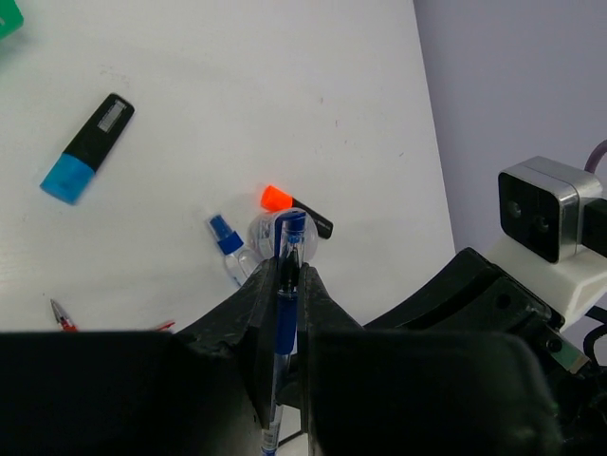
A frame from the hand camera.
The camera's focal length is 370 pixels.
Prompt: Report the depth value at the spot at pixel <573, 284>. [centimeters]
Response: 17.0 centimeters

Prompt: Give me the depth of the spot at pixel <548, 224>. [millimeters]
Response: 174 millimeters

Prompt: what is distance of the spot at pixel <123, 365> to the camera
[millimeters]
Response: 32 millimeters

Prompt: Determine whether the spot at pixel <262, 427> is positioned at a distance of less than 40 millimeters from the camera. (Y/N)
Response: N

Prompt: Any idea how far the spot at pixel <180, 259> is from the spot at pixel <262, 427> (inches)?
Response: 11.9 inches

